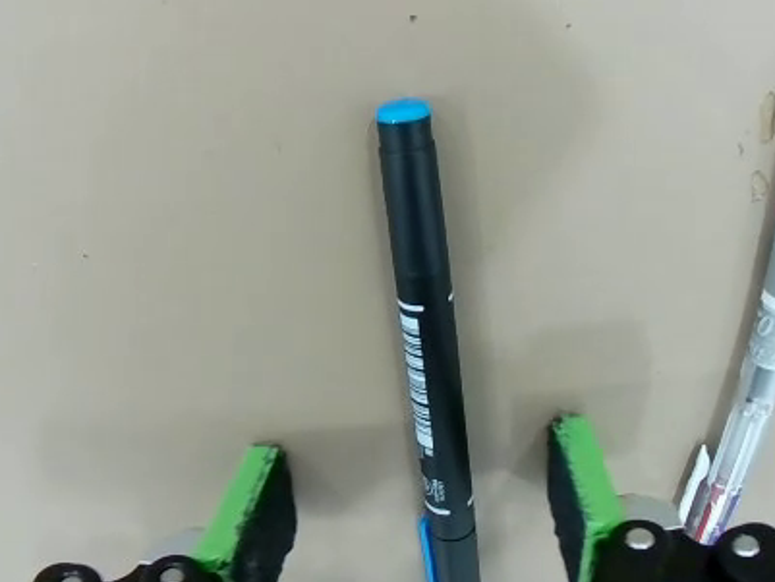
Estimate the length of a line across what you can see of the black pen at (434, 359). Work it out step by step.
Actual span: about 1.0 cm
Endpoints: (405, 363), (459, 357)
Span in pixels = sqrt((459 - 405)^2 + (363 - 357)^2) = 54 px
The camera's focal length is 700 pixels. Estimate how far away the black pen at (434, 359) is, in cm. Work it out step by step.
Distance = focal length * actual span / span in pixels = 700 * 1.0 / 54 = 13.0 cm
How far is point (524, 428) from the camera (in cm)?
15.0
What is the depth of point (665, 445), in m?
0.155
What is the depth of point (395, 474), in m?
0.155
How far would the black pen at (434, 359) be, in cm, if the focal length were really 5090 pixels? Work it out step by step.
Distance = focal length * actual span / span in pixels = 5090 * 1.0 / 54 = 94.3 cm
